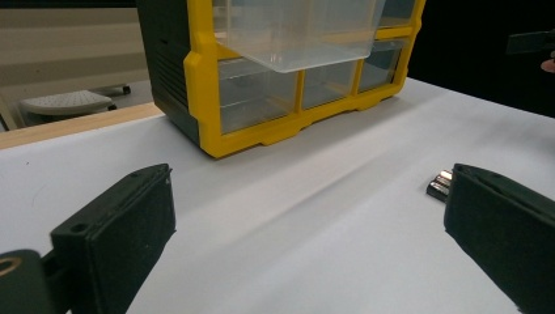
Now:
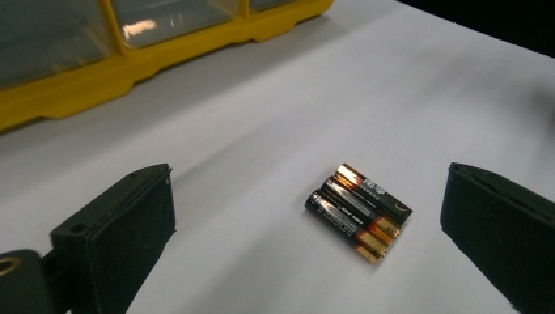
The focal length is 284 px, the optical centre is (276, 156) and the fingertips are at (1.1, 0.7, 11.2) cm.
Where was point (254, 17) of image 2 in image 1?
[359, 96]
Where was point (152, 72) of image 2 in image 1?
[309, 123]
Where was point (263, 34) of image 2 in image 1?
[363, 106]
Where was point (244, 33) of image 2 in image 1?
[353, 104]
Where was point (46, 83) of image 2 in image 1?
[263, 125]
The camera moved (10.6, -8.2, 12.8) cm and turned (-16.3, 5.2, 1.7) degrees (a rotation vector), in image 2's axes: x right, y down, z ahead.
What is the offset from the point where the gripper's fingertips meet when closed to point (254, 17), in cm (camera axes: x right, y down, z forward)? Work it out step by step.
Match in image 1: (359, 96)
Lens distortion: small
Without the rotation = (359, 96) rotated by (16.3, -5.2, -1.7) degrees = (336, 4)
Shift in x = 336 − 254 = 82 px
Pixels from centre = 336 − 276 = 60 px
Depth = (focal length × move right − pixels from centre × move ahead) ÷ shift = (284 × 10.6 − 60 × 12.8) ÷ 82 = (3010.4 − 768) ÷ 82 = 2242.4 ÷ 82 = 27.3 cm
Right of the camera = (x − centre x) × depth ÷ focal length = (254 − 276) × 27.3 ÷ 284 = -2.1 cm
Down from the camera = (y − centre y) × depth ÷ focal length = (17 − 156) × 27.3 ÷ 284 = -13.4 cm
Offset = (right, down, depth) − fingertips = (-2.1, -13.4, 27.3) − (1.1, 0.7, 11.2) = (-3.2, -14.1, 16.1) cm
Between the fingers? no
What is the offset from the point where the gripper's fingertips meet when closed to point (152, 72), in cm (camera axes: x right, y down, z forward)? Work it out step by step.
Match in image 1: (309, 123)
Lens distortion: small
Without the rotation = (309, 123) rotated by (16.3, -5.2, -1.7) degrees = (282, 36)
Shift in x = 282 − 152 = 130 px
Pixels from centre = 282 − 276 = 6 px
Depth = (focal length × move right − pixels from centre × move ahead) ÷ shift = (284 × 10.6 − 6 × 12.8) ÷ 130 = (3010.4 − 76.8) ÷ 130 = 2933.6 ÷ 130 = 22.6 cm
Right of the camera = (x − centre x) × depth ÷ focal length = (152 − 276) × 22.6 ÷ 284 = -9.9 cm
Down from the camera = (y − centre y) × depth ÷ focal length = (72 − 156) × 22.6 ÷ 284 = -6.7 cm
Offset = (right, down, depth) − fingertips = (-9.9, -6.7, 22.6) − (1.1, 0.7, 11.2) = (-11.0, -7.4, 11.4) cm
Between the fingers? no
